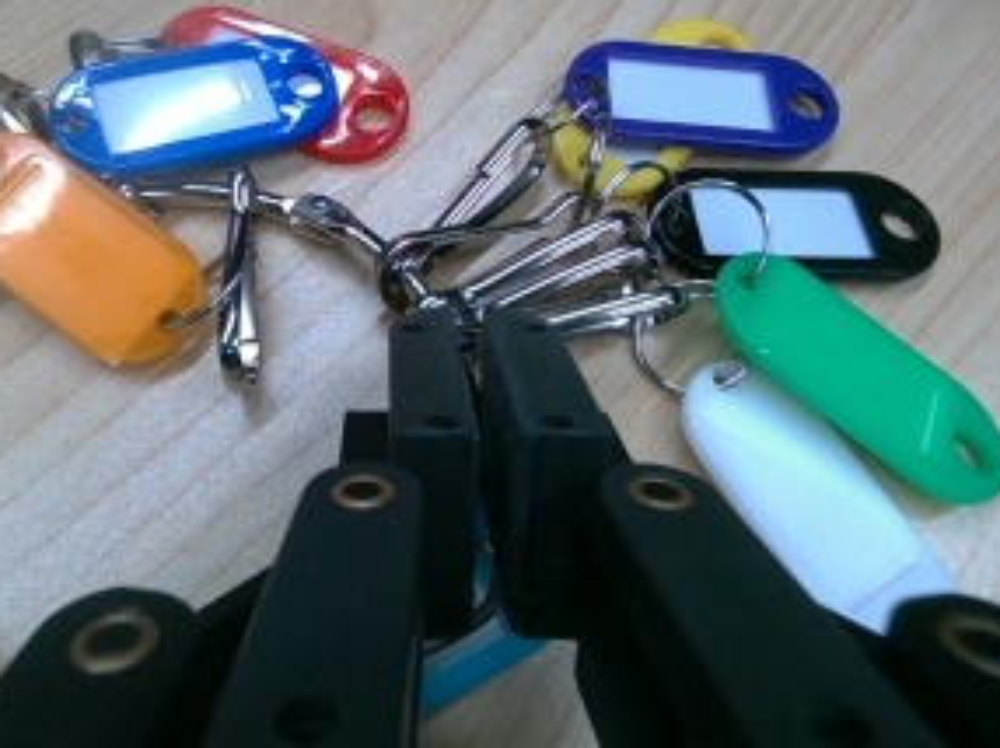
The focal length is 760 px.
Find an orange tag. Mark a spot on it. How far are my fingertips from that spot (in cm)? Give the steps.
Where the fingertips would meet: at (456, 379), depth ≈ 11.4 cm
Orange tag: at (54, 235), depth ≈ 11.5 cm
Ahead = object depth - fingertip depth = 11.5 - 11.4 = 0.1 cm
Right of the fingertips ≈ -6.1 cm
Down from the fingertips ≈ -2.2 cm
Total distance = √(ahead² + right² + down²) = √(0.1² + (-6.1)² + (-2.2)²) = 6.5 cm
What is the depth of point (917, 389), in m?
0.11
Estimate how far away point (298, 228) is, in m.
0.13
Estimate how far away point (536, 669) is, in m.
0.10
